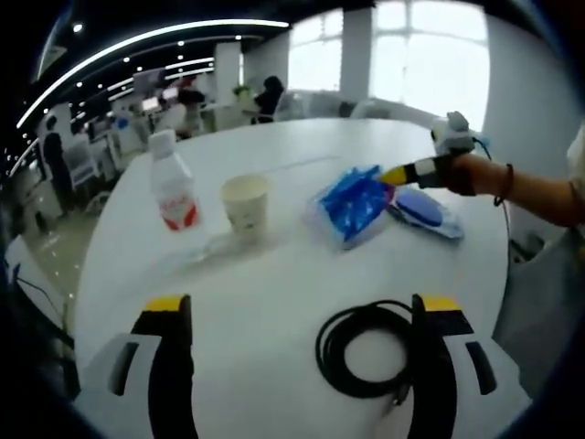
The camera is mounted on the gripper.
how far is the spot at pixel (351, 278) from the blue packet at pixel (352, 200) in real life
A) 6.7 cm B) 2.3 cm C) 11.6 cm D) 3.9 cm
C)
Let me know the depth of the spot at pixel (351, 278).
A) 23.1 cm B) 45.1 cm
A)
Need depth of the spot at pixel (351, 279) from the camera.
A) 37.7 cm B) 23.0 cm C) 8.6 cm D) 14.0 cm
B)
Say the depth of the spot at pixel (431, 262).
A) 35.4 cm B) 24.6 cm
B)
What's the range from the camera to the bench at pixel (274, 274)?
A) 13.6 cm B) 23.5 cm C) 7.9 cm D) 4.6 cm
B)
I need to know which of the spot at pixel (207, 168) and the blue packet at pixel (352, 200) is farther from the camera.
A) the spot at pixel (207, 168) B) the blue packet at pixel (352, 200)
A)
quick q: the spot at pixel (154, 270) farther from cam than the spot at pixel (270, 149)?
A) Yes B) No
B)
